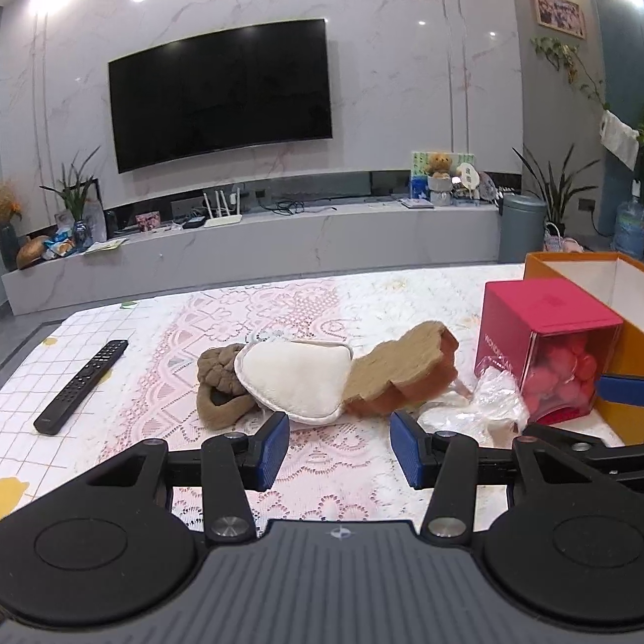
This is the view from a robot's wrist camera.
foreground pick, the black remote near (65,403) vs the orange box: the black remote
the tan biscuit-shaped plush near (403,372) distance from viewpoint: 32.5 centimeters
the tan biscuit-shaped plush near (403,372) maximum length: 12.4 centimeters
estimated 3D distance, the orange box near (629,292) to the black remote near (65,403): 85.9 centimeters
